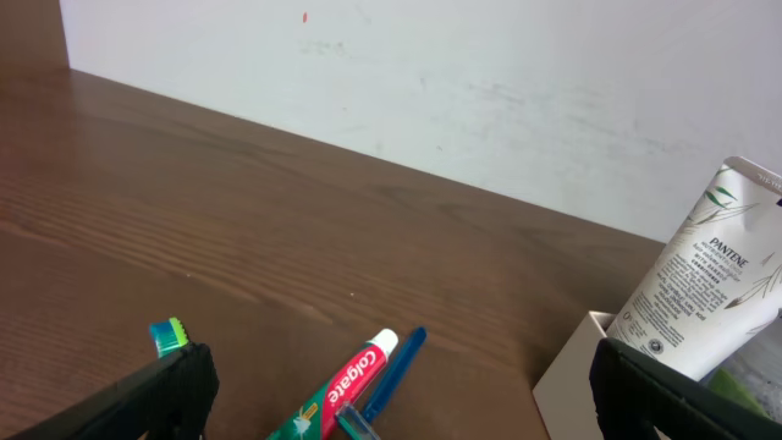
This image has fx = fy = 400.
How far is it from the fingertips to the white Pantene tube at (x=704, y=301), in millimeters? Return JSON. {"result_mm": 195}
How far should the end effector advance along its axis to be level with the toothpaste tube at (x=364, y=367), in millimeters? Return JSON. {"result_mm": 129}
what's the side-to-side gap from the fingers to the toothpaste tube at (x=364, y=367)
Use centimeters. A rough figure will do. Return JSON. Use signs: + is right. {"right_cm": -2}
